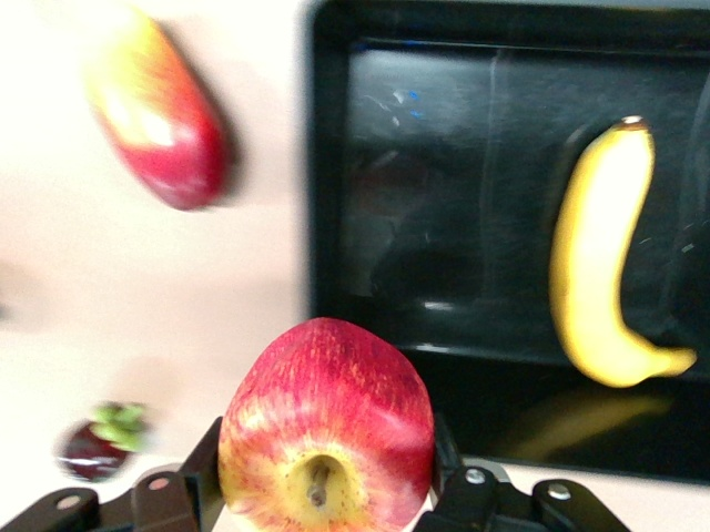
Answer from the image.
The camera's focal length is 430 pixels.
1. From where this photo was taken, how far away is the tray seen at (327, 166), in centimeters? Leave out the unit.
24.1
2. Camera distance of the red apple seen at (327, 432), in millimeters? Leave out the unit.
124
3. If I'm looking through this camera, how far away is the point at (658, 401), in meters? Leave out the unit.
0.307
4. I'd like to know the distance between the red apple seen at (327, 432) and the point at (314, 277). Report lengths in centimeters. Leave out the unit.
11.8
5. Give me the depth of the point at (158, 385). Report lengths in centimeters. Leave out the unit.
39.7
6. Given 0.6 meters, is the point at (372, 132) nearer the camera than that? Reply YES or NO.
YES
